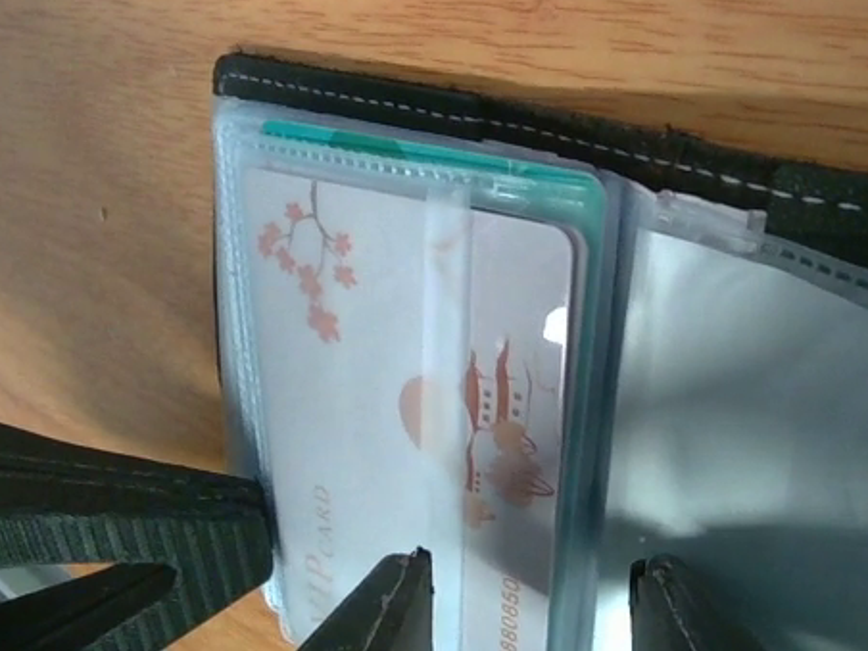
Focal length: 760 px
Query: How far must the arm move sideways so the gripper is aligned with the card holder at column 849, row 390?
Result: 0.03 m right.
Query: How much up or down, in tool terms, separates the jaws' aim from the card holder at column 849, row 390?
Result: 0.03 m up.
